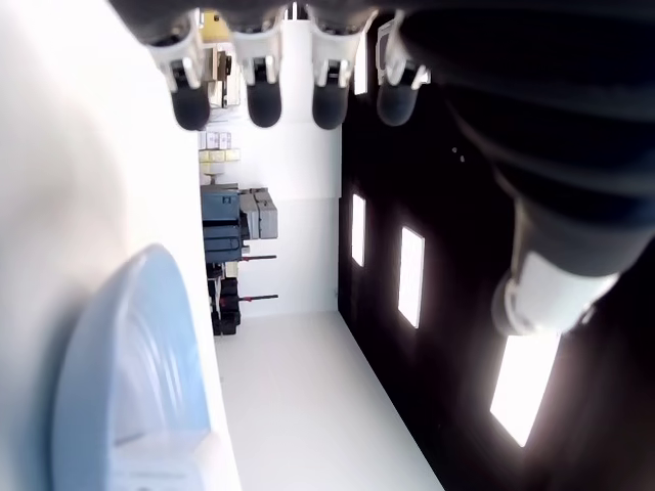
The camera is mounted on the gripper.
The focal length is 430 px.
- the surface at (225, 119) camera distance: 5.63 meters
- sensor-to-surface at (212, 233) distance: 4.73 meters
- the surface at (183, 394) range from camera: 0.16 meters
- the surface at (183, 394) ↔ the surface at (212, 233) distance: 4.74 meters
